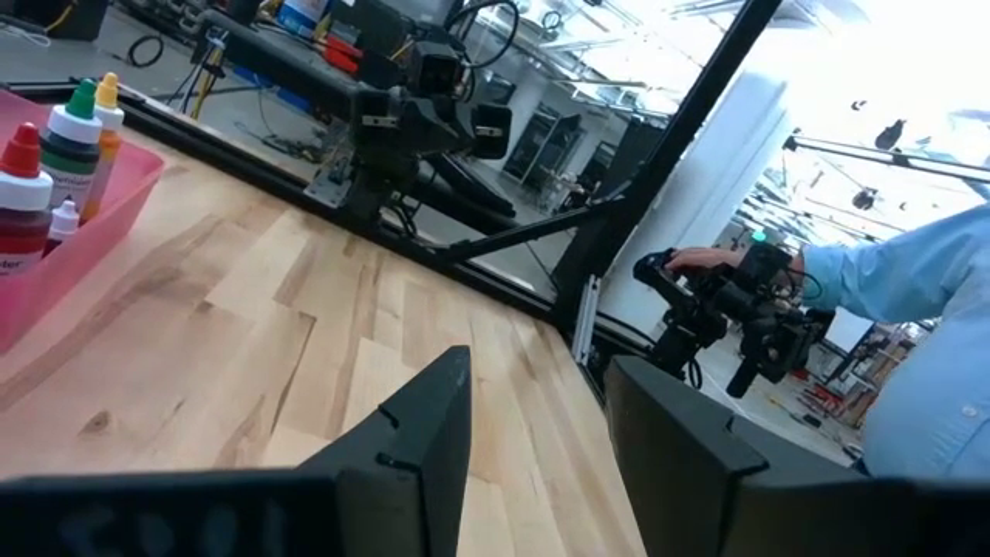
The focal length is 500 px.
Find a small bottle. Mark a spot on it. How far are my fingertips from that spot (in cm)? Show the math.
Where the fingertips would meet: pixel (545, 370), depth ≈ 11.0 cm
Small bottle: pixel (25, 180), depth ≈ 18.7 cm
Forward = object depth - fingertip depth = 18.7 - 11.0 = 7.7 cm
Right of the fingertips ≈ -18.8 cm
Down from the fingertips ≈ -5.8 cm
Distance = sqrt(forward^2 + right^2 + down^2) = sqrt(7.7^2 + (-18.8)^2 + (-5.8)^2) = 21.1 cm
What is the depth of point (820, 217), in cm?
295.1
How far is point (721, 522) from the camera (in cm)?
6.3
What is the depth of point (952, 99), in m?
2.475
